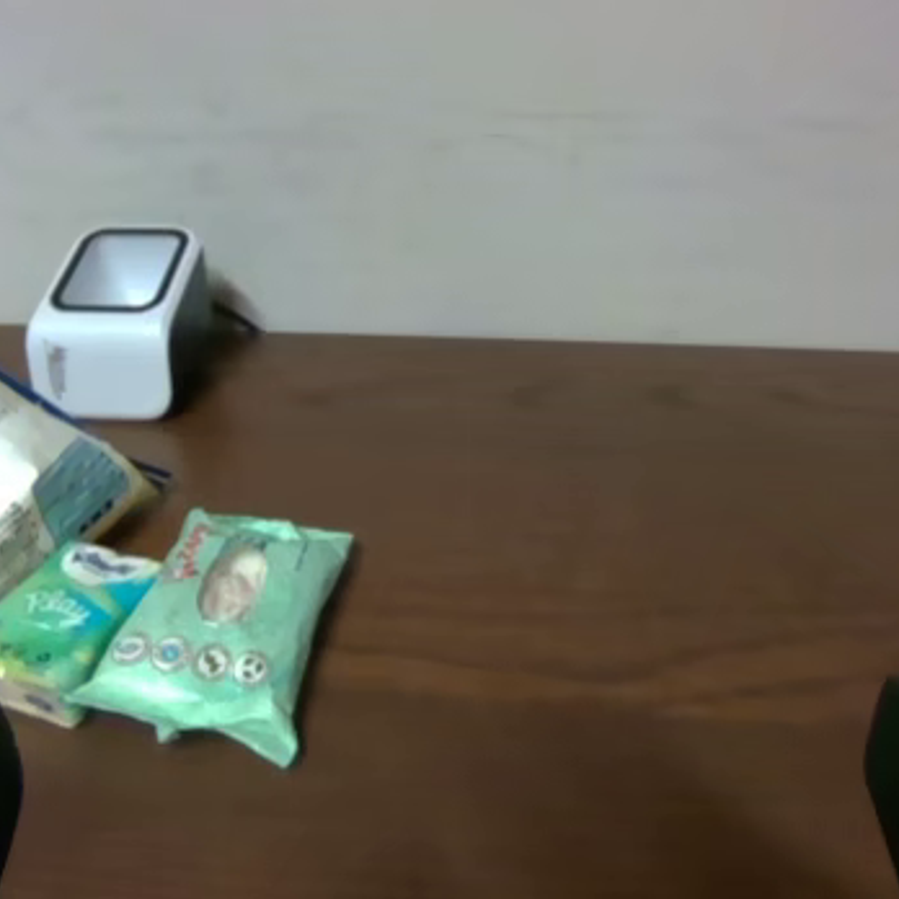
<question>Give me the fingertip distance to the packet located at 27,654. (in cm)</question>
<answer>25.1</answer>
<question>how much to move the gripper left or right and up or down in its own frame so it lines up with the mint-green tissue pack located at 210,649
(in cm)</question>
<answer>left 7.8, down 11.5</answer>
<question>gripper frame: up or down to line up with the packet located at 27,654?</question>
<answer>down</answer>
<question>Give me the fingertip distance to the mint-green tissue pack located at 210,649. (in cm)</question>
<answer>22.2</answer>
